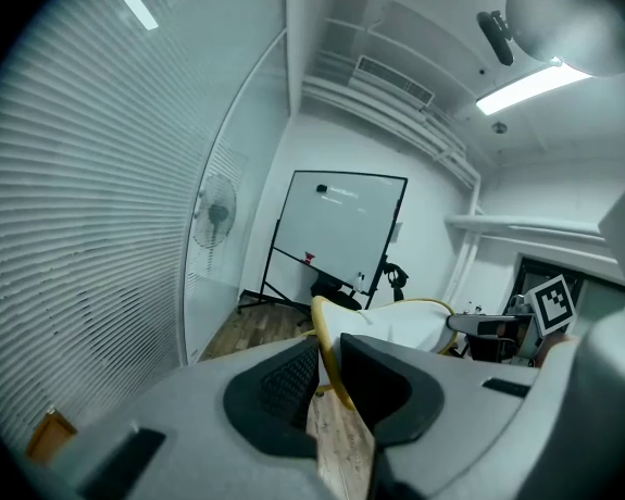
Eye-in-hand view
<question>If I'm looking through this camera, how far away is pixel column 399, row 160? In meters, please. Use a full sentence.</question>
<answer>Seen from the camera, pixel column 399, row 160 lies at a depth of 2.045 m.</answer>
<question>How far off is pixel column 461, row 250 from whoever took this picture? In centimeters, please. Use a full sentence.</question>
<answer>The distance from the camera to pixel column 461, row 250 is 224.8 cm.</answer>
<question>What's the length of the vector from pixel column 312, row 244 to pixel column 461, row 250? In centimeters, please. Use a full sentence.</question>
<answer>The vector from pixel column 312, row 244 to pixel column 461, row 250 has a length of 272.1 cm.</answer>
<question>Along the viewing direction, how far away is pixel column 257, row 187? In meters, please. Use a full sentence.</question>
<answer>From where the picture was taken, pixel column 257, row 187 is about 1.561 m away.</answer>
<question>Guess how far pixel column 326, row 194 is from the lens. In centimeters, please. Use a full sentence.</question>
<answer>Pixel column 326, row 194 lies at roughly 142.9 cm from the camera.</answer>
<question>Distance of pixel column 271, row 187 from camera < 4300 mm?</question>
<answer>Yes.</answer>
